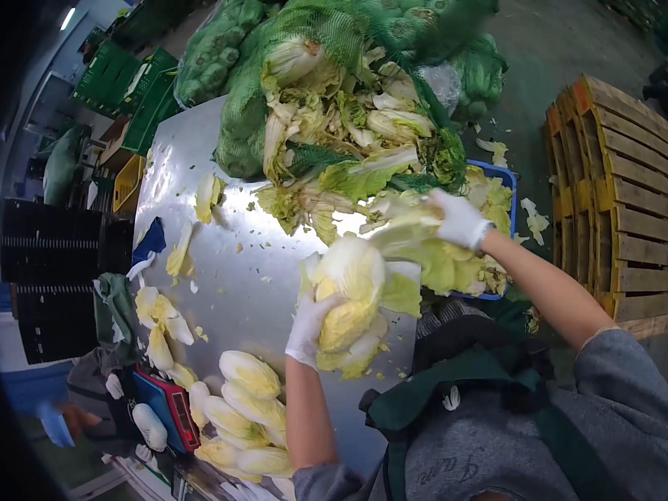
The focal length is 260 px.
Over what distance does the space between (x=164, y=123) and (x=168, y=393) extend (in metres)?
1.095

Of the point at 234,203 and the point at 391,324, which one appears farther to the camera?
the point at 234,203

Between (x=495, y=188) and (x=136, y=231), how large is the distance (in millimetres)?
1592

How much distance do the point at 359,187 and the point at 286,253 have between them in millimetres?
235

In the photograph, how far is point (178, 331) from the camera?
28.03 inches

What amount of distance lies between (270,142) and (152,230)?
0.658 meters

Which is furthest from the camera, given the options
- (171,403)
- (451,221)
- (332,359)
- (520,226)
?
(520,226)

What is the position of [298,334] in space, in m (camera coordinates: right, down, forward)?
(-0.056, 0.125, 0.371)

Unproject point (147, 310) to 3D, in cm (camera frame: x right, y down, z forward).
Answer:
(-74.2, 22.2, 78.5)

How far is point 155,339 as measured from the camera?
717 millimetres

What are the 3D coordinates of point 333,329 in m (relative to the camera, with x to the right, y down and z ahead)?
(-0.002, 0.115, 0.361)

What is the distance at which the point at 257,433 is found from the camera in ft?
1.899

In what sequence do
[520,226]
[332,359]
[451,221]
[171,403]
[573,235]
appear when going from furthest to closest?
1. [520,226]
2. [573,235]
3. [171,403]
4. [332,359]
5. [451,221]

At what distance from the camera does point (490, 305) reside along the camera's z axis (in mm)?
1199

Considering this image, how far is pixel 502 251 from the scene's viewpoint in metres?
0.291

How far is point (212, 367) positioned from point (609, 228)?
1.525m

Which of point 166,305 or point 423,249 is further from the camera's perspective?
point 166,305

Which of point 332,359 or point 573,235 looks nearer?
point 332,359

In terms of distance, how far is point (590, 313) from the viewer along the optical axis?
202 millimetres

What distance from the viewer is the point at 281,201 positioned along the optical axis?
55.4 centimetres

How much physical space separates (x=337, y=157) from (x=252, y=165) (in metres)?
0.228

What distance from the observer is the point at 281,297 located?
0.608 meters

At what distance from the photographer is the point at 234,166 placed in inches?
23.56
